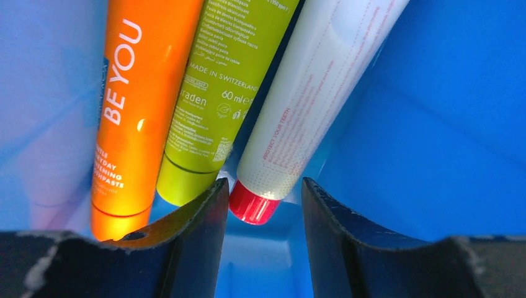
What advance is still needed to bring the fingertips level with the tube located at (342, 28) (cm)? 1.9 cm
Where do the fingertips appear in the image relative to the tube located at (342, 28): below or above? below
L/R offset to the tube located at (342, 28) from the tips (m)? right 0.031 m
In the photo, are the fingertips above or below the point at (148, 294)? above
